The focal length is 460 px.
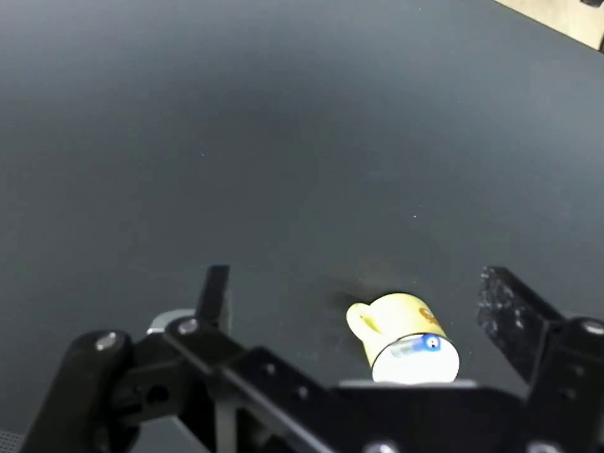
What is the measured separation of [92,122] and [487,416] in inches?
17.80

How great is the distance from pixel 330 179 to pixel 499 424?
41.5 centimetres

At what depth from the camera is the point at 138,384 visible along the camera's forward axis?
0.352ft

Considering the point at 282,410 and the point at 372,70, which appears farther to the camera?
the point at 372,70

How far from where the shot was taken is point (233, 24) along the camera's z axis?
16.50 inches

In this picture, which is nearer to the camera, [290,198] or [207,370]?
[207,370]

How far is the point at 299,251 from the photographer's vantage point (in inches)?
20.80

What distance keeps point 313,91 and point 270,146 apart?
68mm

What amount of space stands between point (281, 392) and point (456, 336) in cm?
56.3

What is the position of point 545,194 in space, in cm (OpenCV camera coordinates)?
(26.4, -3.5, 52.4)

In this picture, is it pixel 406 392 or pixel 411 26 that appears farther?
pixel 411 26

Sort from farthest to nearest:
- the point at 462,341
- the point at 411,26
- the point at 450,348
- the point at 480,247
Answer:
the point at 462,341
the point at 480,247
the point at 450,348
the point at 411,26

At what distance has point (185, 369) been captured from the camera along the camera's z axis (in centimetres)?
10.6

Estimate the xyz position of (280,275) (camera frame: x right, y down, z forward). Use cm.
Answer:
(-2.5, 5.8, 54.0)

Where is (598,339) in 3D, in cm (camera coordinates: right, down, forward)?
(7.0, 2.7, 11.5)

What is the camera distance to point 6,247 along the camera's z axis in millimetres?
494

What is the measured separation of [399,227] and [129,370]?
0.45 m

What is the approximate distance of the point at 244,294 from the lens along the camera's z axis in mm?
547

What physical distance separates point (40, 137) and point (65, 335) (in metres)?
0.25

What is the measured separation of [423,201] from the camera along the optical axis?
0.52 m

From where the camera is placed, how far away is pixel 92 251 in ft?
1.66

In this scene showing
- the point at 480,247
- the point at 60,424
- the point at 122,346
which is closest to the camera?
the point at 60,424

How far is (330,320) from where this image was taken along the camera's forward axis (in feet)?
1.88
